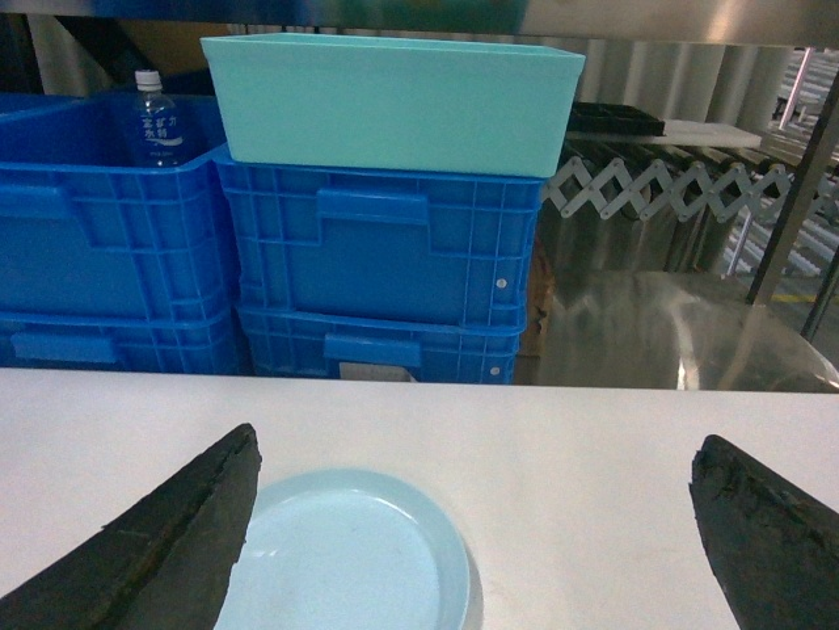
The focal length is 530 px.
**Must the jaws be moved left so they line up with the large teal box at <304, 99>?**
Yes

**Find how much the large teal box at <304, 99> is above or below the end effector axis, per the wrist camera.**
1.4 centimetres up

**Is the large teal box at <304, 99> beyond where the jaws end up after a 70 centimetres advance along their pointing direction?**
No

